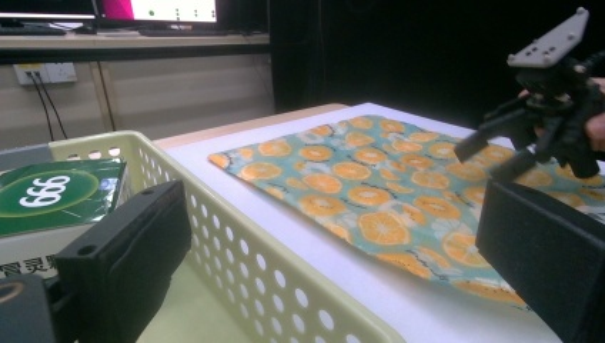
Question: Pixel (443, 86) vs pixel (186, 329): how much deeper into the scene is the first?
(a) 60.0 inches (b) 28.4 inches
Answer: b

Question: For my depth test, please say which of pixel (427, 262) and pixel (354, 313) is the farther object.
(a) pixel (354, 313) (b) pixel (427, 262)
Answer: b

Question: From the camera, how far is pixel (374, 57)?
(a) 43.8 inches (b) 65.2 inches (c) 97.2 inches (d) 144.9 inches
Answer: a

Question: camera distance: pixel (561, 143) less than pixel (337, 300)?
(a) No (b) Yes
Answer: a

Question: Determine the distance from pixel (186, 329) to pixel (374, 57).
(a) 43.3 inches (b) 91.3 inches (c) 20.5 inches
Answer: a

